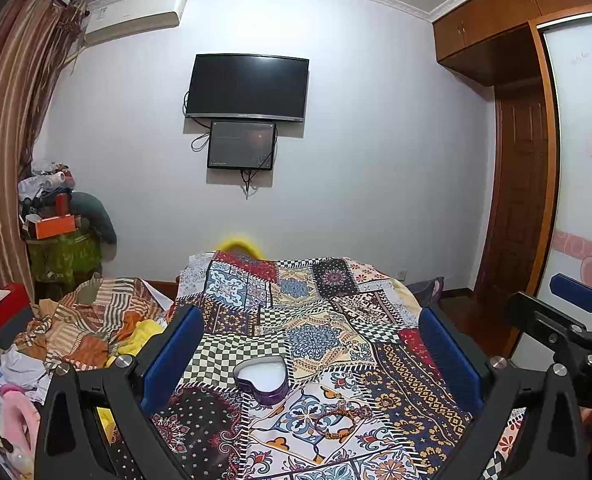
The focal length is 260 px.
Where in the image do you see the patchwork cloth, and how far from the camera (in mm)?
(310, 312), 660 mm

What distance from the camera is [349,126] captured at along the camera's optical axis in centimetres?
153.5

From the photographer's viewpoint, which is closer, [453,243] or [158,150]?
[158,150]

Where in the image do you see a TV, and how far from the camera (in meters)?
(247, 87), 1.318 meters

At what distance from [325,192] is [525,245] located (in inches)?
63.08

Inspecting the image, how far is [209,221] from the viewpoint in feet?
5.114

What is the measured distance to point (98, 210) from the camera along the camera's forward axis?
1.245 meters

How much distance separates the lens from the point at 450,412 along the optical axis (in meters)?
0.265

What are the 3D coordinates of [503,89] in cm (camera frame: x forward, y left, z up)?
(138.6, -180.1, 132.7)

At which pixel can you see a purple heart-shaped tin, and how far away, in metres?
(262, 379), 0.399 metres

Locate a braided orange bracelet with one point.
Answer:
(340, 423)

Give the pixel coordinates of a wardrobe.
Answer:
(581, 174)

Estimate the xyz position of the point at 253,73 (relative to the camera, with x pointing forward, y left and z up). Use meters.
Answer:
(1.301, 0.274, 1.008)

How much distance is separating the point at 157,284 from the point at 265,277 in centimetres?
50.7

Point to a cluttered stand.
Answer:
[60, 232]

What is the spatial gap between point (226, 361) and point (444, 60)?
231.7 centimetres

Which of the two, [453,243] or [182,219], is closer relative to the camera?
[182,219]

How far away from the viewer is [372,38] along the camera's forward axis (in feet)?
4.509

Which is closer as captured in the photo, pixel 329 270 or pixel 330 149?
pixel 329 270

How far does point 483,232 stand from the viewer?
6.086ft

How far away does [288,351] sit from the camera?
0.497 metres

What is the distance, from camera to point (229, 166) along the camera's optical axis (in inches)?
56.42

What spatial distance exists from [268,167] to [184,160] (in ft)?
1.765
